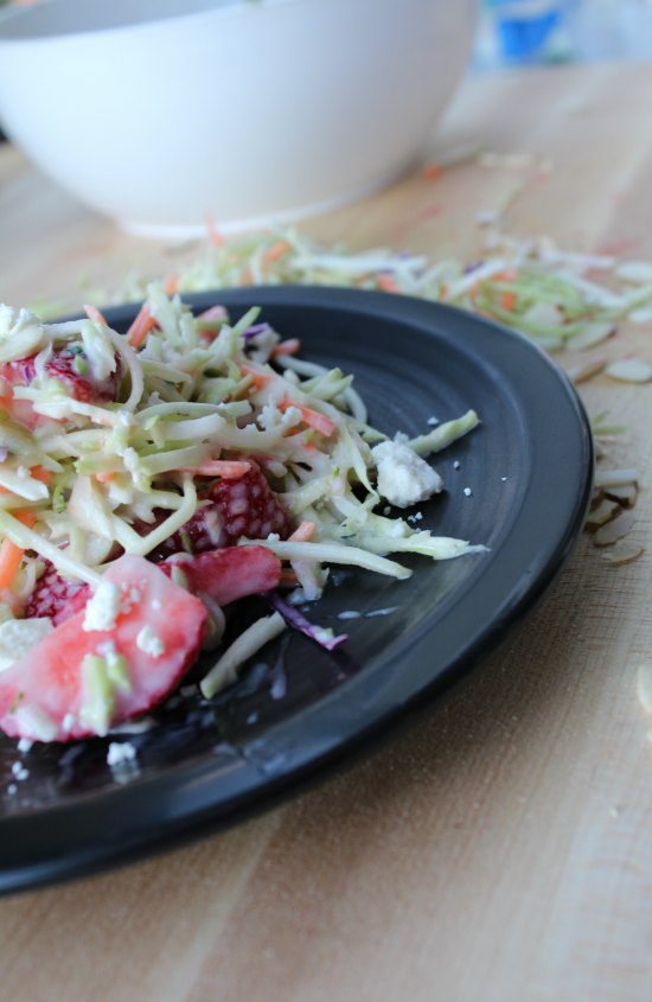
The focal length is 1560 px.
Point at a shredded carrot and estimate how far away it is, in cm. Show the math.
Position in the image: (222, 468)
Edge pixels: (181, 471), (250, 467)
Size in pixels = √((250 - 181)² + (471 - 467)²) = 69 px
Physical size ≈ 1.6 cm
Depth = focal length × physical size / size in pixels = 1560 × 1.6 / 69 = 36.2 cm
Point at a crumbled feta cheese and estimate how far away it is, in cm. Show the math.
Position in the image: (404, 474)
Edge pixels: (374, 447), (429, 497)
Size in pixels = √((429 - 374)² + (497 - 447)²) = 74 px
Physical size ≈ 1.8 cm
Depth = focal length × physical size / size in pixels = 1560 × 1.8 / 74 = 37.9 cm
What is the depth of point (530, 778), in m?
0.318
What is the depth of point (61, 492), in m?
0.366
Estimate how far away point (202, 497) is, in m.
0.367
